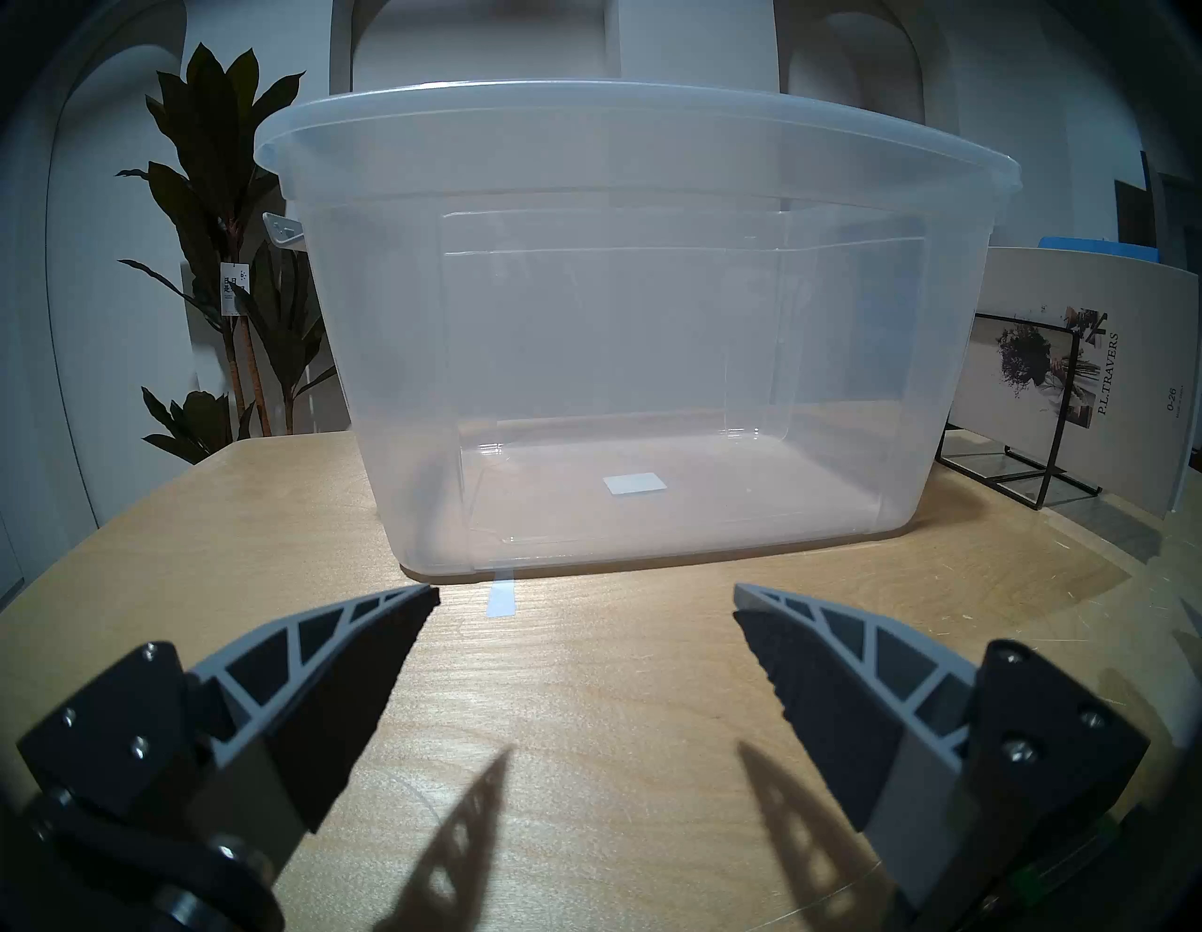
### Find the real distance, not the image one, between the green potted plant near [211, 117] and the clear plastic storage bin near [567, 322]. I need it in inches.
Straight line: 45.5 in.

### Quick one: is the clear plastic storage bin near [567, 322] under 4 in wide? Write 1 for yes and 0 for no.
0

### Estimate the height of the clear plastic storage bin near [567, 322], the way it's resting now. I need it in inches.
I'd say 8.8 in.

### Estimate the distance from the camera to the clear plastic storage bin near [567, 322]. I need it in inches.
It's roughly 7.9 in from the lens.

